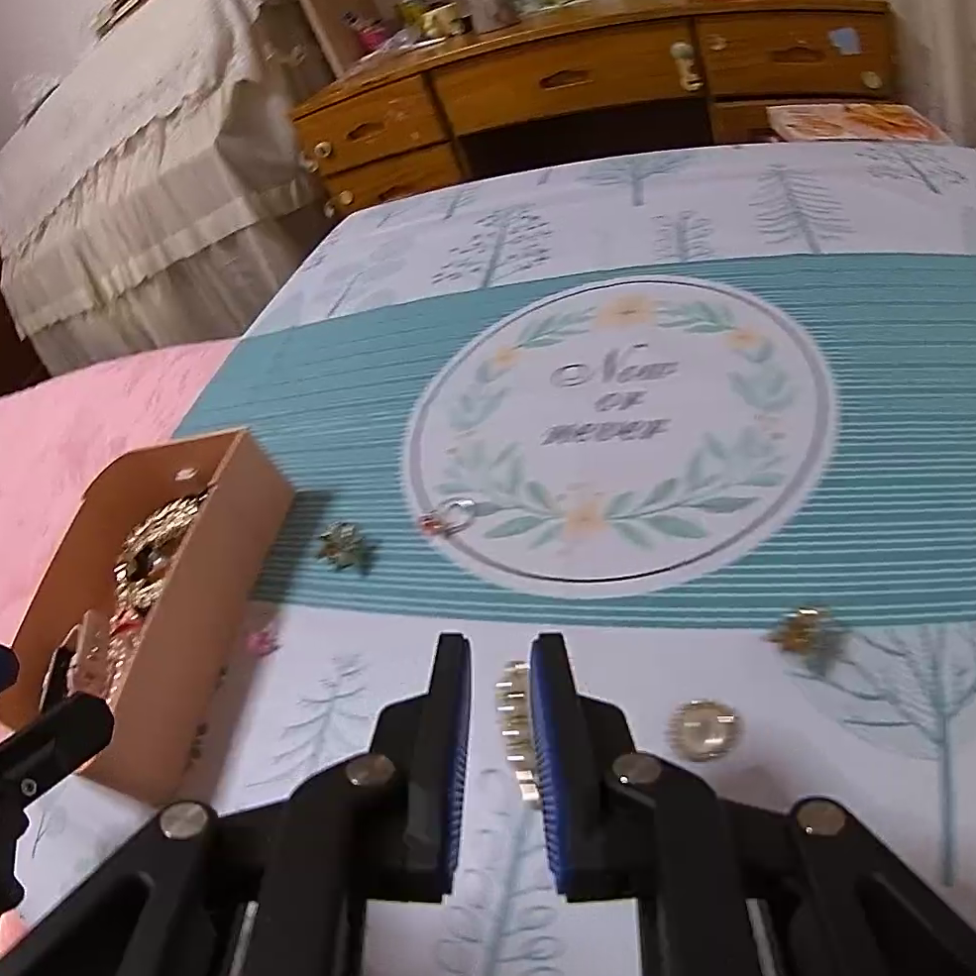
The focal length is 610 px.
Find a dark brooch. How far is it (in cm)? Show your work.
Position in the image: (345, 547)
Edge pixels: (315, 542), (375, 552)
Size in the image = √((375 - 315)² + (552 - 542)²) = 61 px
True size ≈ 2.7 cm
Distance from the camera = focal length × true size / size in the image = 610 × 2.7 / 61 = 27.0 cm
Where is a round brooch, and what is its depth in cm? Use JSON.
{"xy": [704, 730], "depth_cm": 16.8}
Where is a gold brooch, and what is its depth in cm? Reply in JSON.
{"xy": [806, 631], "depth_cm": 16.4}
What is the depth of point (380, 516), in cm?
27.3
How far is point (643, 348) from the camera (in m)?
0.289
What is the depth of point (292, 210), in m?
1.241
